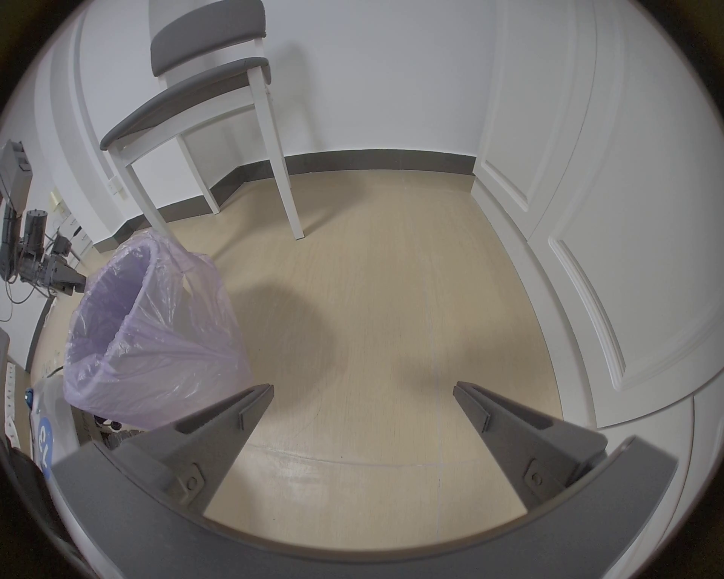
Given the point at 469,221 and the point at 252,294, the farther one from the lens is the point at 469,221.
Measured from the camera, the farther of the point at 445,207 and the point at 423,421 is the point at 445,207.
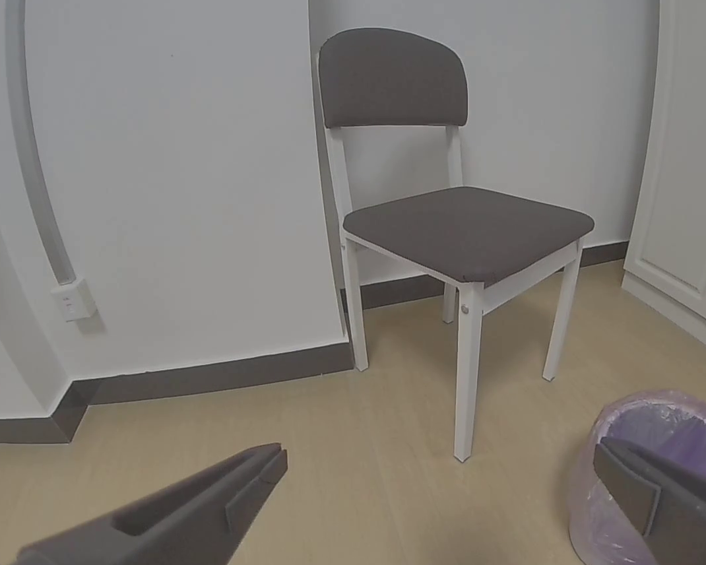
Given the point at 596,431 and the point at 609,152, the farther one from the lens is the point at 609,152.
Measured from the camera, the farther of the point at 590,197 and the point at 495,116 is the point at 590,197.
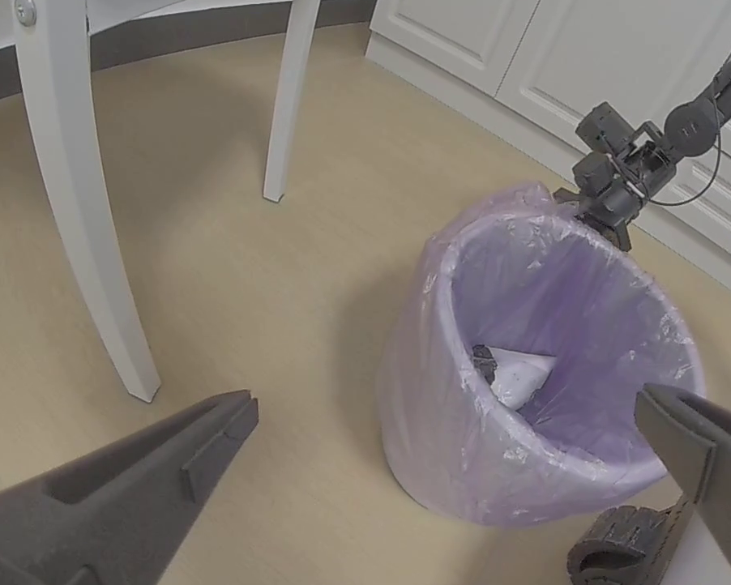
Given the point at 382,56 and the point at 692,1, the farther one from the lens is the point at 382,56.
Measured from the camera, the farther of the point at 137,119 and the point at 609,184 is the point at 137,119.
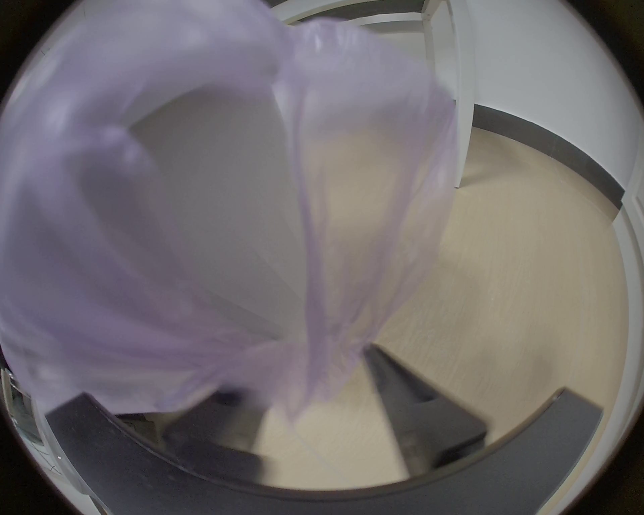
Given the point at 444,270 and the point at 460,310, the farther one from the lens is the point at 444,270.
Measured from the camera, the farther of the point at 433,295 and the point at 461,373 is the point at 433,295.
